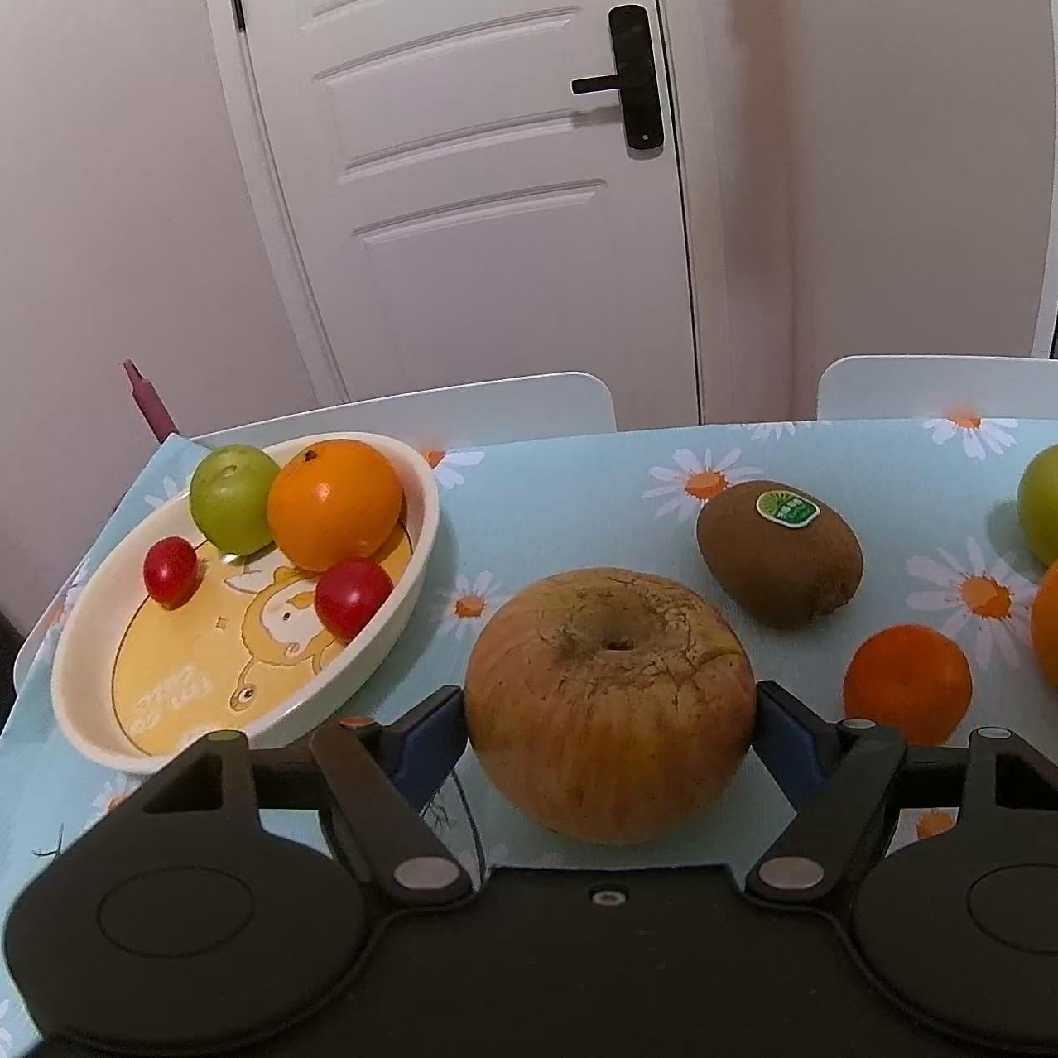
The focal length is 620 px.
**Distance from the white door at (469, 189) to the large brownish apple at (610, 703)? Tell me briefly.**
1.136 m or so.

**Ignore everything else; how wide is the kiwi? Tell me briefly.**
Maybe 0.047 m.

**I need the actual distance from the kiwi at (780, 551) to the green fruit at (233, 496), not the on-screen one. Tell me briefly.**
approx 0.237 m

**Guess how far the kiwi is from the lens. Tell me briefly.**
The depth is 0.192 m.

